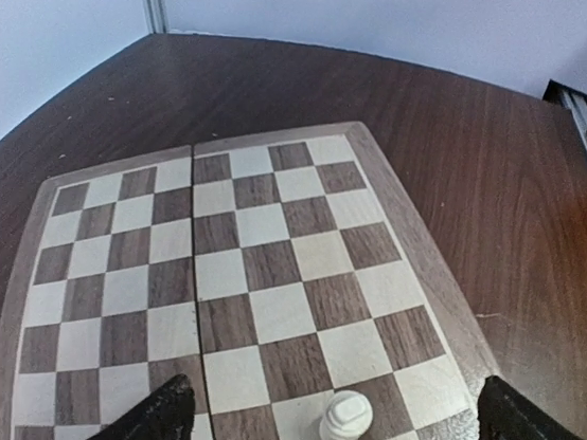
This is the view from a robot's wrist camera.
Tool tip up/down in camera frame to the cream-white pawn: down
forward reach from fingertips to the checkered wooden board near column 247, row 271: 9.9 centimetres
the checkered wooden board near column 247, row 271 horizontal side vs hand: left
